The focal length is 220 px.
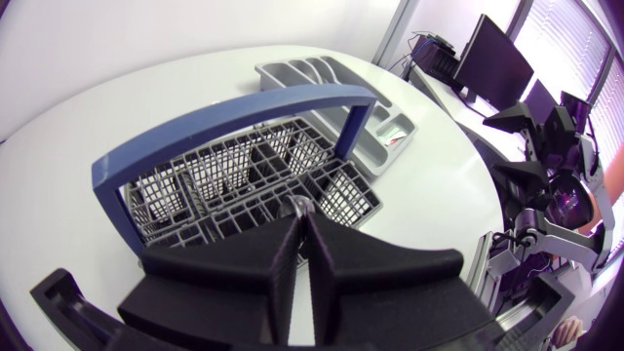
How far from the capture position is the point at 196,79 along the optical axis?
475mm

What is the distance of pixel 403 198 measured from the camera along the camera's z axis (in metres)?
0.396

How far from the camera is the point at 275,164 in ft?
0.729

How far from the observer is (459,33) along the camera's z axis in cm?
143.7

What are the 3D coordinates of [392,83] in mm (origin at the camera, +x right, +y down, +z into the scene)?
(358, -303, 797)

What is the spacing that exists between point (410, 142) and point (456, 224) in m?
0.246

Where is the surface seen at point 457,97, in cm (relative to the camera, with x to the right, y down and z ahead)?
(95.0, -37.5, 107.6)

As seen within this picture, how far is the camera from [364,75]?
0.755 metres

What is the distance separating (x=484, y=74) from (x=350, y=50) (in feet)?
2.689

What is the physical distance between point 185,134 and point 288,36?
814 mm

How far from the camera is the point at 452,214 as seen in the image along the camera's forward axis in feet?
1.324

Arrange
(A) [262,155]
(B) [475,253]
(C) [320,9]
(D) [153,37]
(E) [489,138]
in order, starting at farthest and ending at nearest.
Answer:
(E) [489,138] → (C) [320,9] → (D) [153,37] → (B) [475,253] → (A) [262,155]

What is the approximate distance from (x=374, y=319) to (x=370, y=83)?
2.065 ft

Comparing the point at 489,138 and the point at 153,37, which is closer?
the point at 153,37

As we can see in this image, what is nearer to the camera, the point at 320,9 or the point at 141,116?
the point at 141,116

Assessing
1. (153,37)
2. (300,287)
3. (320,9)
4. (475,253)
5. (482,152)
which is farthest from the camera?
(482,152)

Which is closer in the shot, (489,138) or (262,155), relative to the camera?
(262,155)

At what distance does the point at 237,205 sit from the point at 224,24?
62.1cm

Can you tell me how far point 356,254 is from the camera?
50 mm

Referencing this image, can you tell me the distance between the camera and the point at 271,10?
0.618 meters

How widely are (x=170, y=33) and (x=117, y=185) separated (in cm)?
59.4

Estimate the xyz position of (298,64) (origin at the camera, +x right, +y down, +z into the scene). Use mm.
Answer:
(-11, -252, 554)

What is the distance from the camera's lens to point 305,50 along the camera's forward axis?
0.771 m
